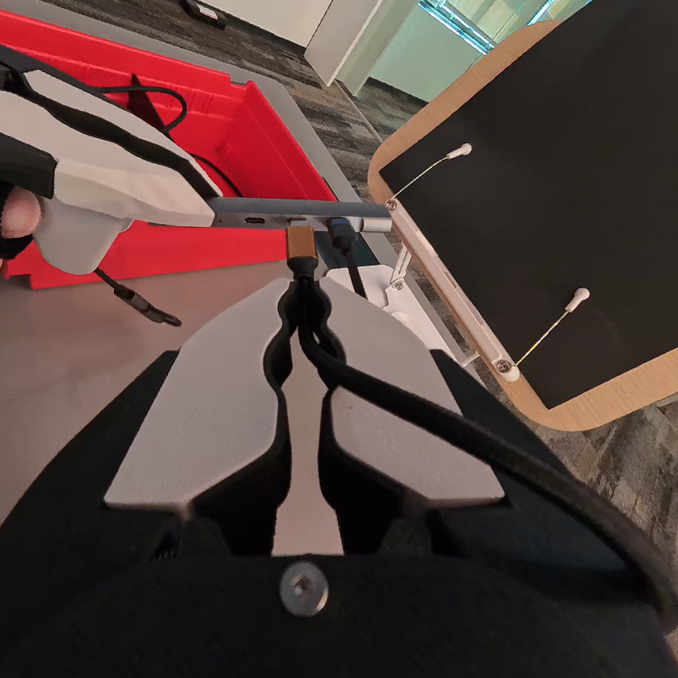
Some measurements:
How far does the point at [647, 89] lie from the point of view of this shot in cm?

I'd say 35 cm.

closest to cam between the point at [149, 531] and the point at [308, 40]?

The point at [149, 531] sits closer.

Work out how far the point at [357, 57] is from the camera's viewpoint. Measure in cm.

That's 322 cm.

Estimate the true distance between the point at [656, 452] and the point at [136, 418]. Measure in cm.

351 cm

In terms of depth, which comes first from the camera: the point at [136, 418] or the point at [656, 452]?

The point at [136, 418] is closest.

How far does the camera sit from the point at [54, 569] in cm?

That's 6 cm.

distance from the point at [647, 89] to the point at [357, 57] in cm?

Roughly 358 cm in a straight line.

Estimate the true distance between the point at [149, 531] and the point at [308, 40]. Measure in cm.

It's about 391 cm.

